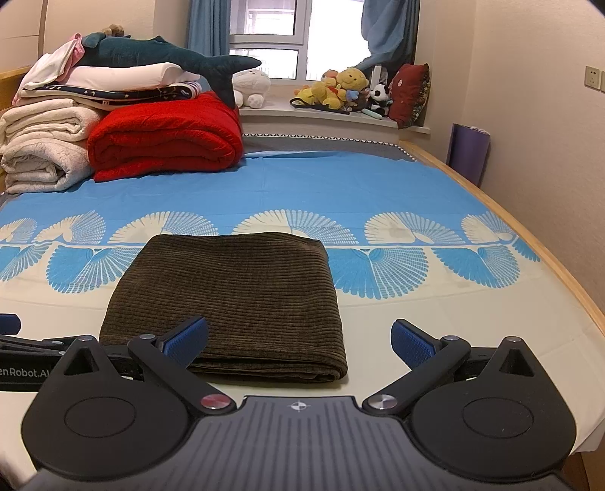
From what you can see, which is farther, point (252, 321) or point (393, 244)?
point (393, 244)

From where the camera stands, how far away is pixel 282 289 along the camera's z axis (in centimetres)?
42.3

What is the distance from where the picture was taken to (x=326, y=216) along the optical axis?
0.709m

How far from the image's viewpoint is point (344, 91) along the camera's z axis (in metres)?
1.387

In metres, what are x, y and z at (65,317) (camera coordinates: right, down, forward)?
(-0.424, 0.112, 0.371)

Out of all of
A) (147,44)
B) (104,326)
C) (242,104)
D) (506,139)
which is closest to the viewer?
(104,326)

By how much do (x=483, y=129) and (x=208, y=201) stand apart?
1.373 m

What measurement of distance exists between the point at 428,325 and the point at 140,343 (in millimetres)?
449

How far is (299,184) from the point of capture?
0.863 metres

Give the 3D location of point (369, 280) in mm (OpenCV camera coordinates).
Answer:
(129, 47, 520)

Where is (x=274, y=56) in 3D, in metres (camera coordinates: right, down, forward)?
(-0.208, -1.557, 1.813)

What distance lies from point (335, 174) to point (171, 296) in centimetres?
73.9

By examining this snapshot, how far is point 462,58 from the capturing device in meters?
1.078

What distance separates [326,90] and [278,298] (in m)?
1.425

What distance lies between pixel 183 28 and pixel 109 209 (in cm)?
150.2

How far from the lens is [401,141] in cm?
138.0

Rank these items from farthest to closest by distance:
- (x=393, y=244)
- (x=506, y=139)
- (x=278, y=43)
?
(x=278, y=43), (x=506, y=139), (x=393, y=244)

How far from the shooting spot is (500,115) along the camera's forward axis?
0.999 m

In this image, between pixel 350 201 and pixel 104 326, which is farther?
pixel 350 201

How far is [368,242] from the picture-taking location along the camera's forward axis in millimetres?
624

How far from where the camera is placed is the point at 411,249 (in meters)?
0.614

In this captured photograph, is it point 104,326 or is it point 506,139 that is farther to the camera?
point 506,139

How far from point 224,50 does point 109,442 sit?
212.1cm
